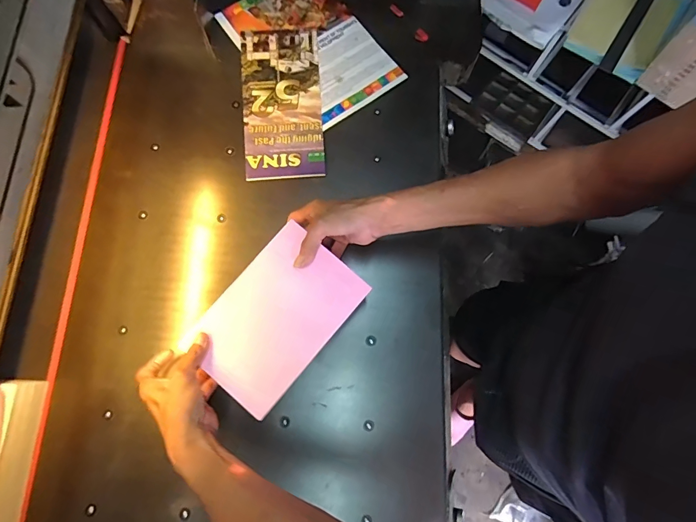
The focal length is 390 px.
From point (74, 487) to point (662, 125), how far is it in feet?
2.508

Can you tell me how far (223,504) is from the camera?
0.342 meters

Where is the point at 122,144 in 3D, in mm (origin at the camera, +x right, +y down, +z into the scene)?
(-359, -185, 620)

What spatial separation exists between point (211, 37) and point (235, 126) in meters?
0.178

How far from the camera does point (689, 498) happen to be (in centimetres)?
19.8

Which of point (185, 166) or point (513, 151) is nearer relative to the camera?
point (185, 166)

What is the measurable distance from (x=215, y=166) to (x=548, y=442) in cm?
57.7

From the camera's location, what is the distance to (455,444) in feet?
4.415

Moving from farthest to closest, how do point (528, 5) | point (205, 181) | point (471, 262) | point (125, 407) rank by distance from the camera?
point (471, 262) → point (528, 5) → point (205, 181) → point (125, 407)

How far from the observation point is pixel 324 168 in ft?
2.020

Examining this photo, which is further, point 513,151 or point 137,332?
point 513,151

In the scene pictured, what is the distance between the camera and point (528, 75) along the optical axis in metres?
1.361

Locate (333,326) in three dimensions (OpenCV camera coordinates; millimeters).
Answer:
(-20, 85, 509)

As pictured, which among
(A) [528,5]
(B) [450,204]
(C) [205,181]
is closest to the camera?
(B) [450,204]

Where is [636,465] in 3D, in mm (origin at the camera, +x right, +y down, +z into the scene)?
(177, 126, 239)

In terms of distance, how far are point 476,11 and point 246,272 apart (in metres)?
0.619

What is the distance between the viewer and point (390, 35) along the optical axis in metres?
0.678

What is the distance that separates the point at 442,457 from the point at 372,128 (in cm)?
51.1

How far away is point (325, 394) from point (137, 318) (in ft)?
0.966

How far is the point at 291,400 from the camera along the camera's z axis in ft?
1.760

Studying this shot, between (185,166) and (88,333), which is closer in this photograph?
(88,333)

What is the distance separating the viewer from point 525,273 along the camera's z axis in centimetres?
146.0

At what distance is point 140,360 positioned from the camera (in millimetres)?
552
